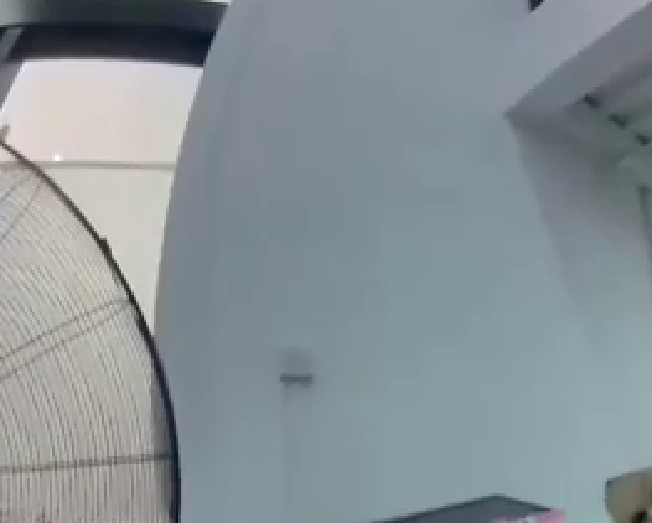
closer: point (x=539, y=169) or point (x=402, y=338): point (x=402, y=338)
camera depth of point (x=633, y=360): 1.43 m
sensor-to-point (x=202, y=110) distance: 1.23 m
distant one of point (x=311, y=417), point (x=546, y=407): point (x=546, y=407)
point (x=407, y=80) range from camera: 1.50 m
